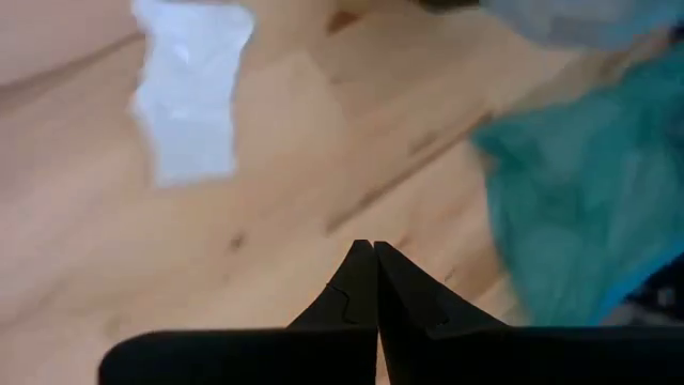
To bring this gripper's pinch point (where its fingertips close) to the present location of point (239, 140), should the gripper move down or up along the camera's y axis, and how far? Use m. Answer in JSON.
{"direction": "up", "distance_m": 0.055}

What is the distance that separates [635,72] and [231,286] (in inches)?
19.40

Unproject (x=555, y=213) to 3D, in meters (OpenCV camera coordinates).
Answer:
(0.231, 0.019, 0.377)

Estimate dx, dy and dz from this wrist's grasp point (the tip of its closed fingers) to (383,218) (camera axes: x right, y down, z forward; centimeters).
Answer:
(2.3, 0.0, 18.5)

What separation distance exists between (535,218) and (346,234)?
21.2 cm

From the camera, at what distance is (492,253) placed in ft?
1.221

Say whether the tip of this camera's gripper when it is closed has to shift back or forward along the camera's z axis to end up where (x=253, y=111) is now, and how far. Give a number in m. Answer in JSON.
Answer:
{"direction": "forward", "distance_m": 0.117}

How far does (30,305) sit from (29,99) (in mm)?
115

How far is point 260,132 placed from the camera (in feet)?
0.759

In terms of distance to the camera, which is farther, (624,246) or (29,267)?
(624,246)

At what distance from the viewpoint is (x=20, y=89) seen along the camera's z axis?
0.173 meters

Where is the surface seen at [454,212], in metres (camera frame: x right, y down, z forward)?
(0.106, 0.016, 0.332)

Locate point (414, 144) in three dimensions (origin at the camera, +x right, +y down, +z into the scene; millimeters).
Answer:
(58, -43, 290)

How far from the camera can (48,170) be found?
18.5 centimetres

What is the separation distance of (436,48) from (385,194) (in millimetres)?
125

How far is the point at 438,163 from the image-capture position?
30.7cm

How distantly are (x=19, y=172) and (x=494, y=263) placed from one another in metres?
0.398

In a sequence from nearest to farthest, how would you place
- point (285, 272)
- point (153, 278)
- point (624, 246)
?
point (153, 278), point (285, 272), point (624, 246)

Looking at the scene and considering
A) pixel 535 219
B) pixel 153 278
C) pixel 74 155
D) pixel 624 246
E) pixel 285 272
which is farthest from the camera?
pixel 624 246

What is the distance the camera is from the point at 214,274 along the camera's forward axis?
24.0 cm

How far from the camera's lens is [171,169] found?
0.697ft

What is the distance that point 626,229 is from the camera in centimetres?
45.8

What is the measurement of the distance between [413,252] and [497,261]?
12.2cm

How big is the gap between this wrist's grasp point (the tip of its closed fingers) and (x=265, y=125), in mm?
153

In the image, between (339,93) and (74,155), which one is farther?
(339,93)

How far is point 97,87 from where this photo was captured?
0.613ft
